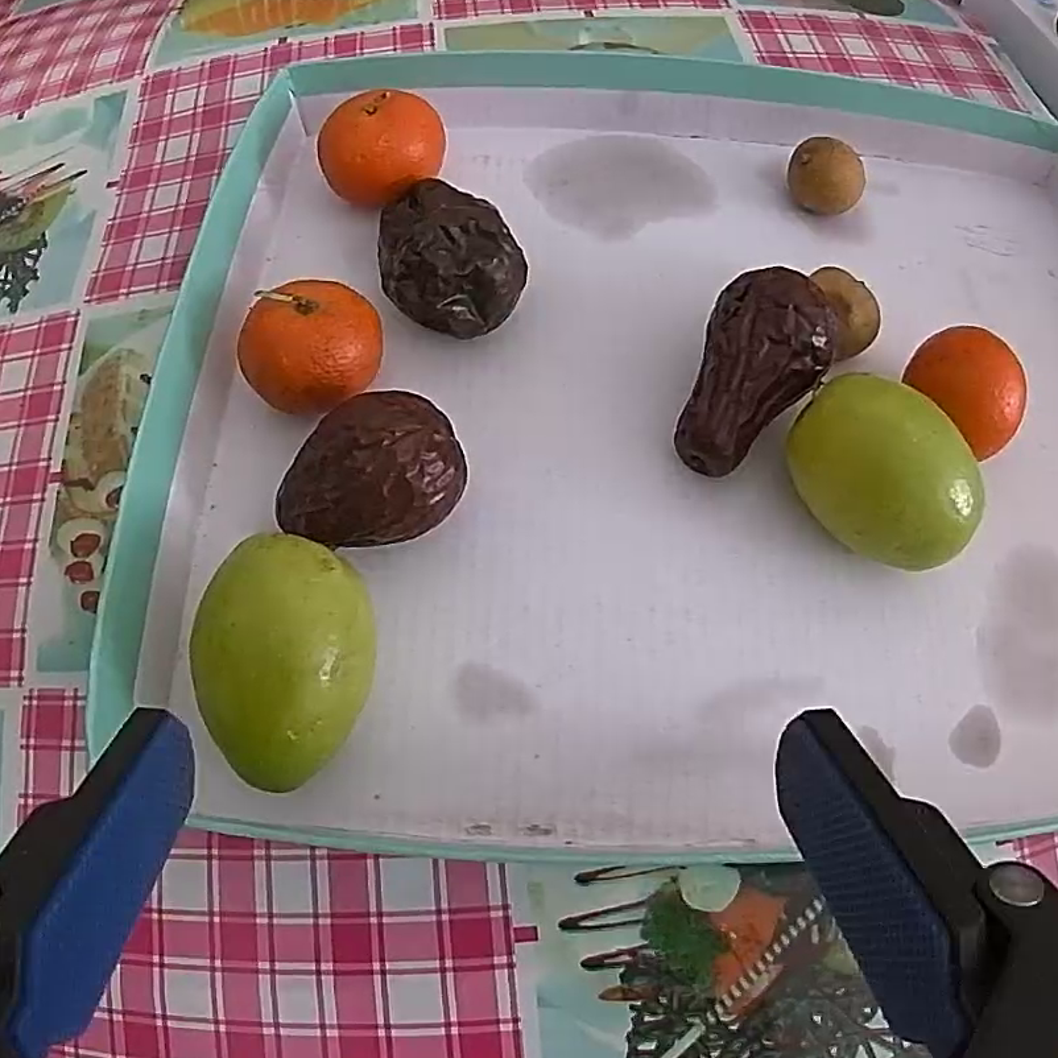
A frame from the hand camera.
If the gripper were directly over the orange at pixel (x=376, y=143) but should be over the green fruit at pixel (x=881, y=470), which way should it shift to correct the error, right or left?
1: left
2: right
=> 2
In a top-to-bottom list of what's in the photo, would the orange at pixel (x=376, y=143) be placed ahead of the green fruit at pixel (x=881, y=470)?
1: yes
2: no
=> 1
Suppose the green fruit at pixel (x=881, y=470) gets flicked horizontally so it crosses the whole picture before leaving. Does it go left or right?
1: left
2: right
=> 1
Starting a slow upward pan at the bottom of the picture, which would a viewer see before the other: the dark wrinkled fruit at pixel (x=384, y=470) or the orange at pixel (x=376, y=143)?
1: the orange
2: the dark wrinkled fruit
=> 2
